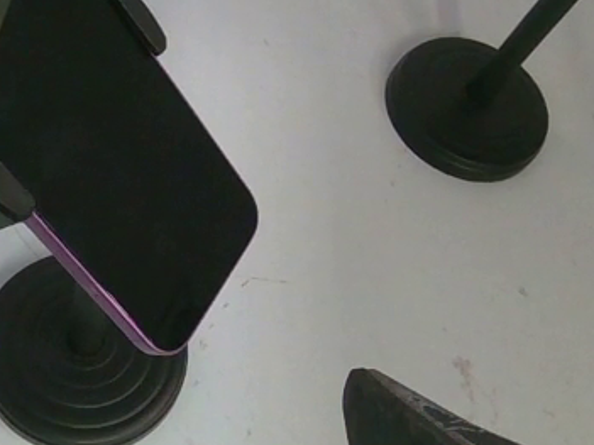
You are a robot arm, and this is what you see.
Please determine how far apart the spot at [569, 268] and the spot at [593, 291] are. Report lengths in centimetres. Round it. Around 2 centimetres.
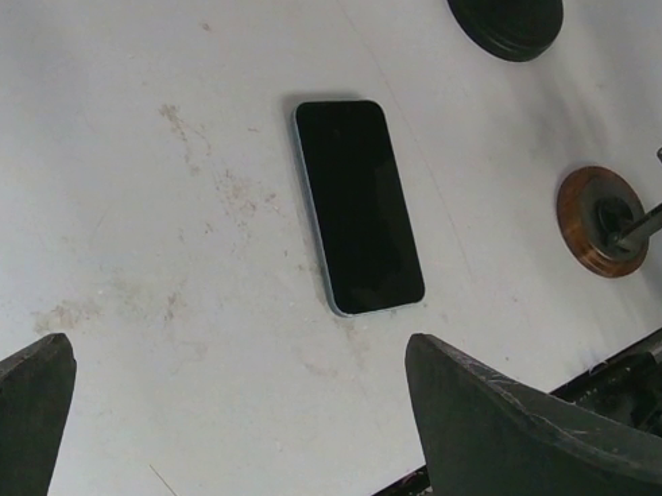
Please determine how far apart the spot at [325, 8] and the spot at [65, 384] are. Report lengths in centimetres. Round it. Around 37 centimetres.
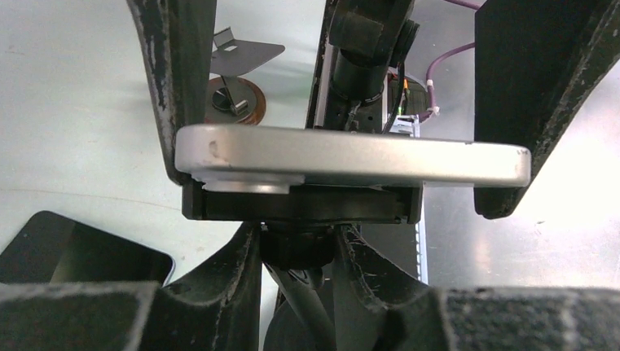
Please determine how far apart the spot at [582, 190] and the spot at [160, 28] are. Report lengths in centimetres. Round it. Around 49 centimetres.
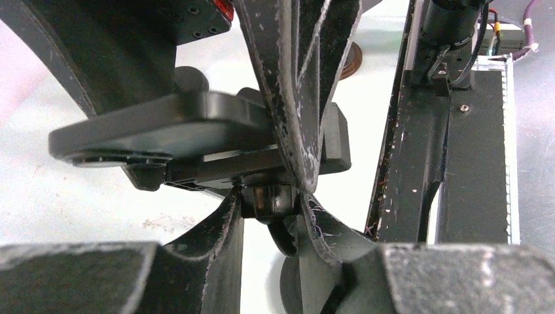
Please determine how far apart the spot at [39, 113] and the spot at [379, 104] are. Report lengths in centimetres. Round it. Around 63 centimetres.
